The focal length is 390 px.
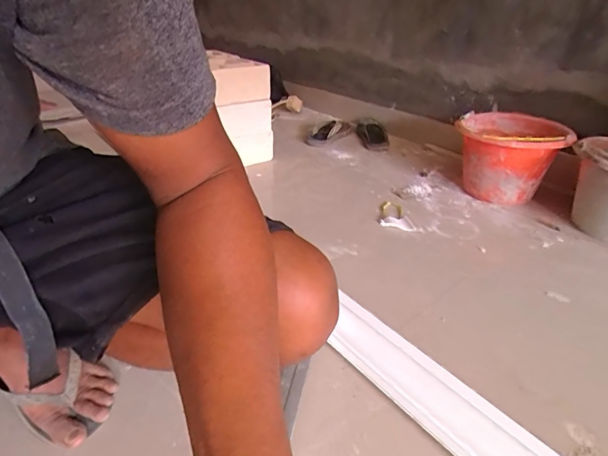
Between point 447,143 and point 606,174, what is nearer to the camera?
point 606,174

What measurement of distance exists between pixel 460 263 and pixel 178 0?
0.780m

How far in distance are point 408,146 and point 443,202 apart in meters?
0.552

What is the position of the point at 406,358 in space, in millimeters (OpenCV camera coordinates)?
(155, 196, 593)

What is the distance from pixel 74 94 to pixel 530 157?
1.053m

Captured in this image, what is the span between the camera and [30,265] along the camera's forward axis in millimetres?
314

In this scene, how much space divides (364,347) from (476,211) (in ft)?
2.146

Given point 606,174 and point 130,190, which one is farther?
point 606,174

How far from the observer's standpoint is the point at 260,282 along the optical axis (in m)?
0.249

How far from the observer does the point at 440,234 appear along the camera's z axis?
954 millimetres

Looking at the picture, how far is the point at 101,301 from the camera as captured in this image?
1.063ft

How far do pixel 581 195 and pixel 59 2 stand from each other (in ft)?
3.910

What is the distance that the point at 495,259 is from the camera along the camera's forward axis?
89.3 centimetres

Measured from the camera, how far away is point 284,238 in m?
0.337

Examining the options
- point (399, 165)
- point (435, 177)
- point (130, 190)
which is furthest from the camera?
point (399, 165)

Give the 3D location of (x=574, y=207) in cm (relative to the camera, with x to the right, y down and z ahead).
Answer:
(73.5, -5.7, 106.8)

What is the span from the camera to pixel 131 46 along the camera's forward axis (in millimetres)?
188

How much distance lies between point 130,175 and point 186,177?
157mm

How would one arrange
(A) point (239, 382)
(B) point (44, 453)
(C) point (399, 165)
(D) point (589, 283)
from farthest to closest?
(C) point (399, 165), (D) point (589, 283), (B) point (44, 453), (A) point (239, 382)

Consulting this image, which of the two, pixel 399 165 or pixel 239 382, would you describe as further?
pixel 399 165

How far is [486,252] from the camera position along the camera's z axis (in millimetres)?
906

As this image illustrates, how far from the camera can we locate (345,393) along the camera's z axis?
1.856 ft

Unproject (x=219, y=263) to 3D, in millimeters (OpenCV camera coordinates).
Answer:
(-53, 22, 244)
